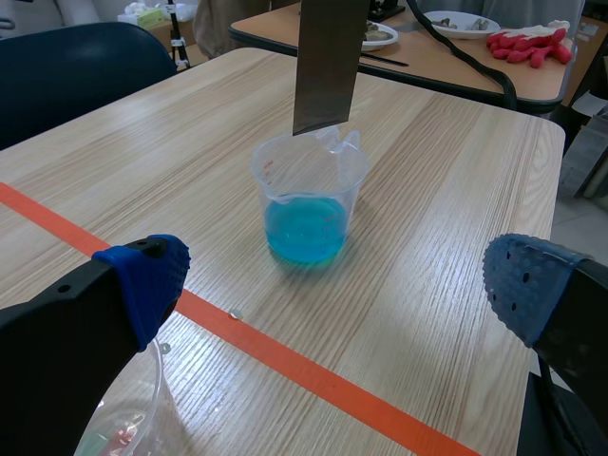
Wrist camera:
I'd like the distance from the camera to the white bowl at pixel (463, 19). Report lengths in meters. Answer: Approximately 0.906 meters.
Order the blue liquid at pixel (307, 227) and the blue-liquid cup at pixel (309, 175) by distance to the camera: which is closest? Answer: It looks like the blue liquid is nearer.
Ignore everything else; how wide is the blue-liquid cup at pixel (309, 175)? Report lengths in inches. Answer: About 3.2 inches.
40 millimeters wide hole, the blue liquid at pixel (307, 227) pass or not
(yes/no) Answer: no
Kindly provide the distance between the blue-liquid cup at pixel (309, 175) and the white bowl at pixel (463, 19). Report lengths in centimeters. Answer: About 81.9 centimeters apart.
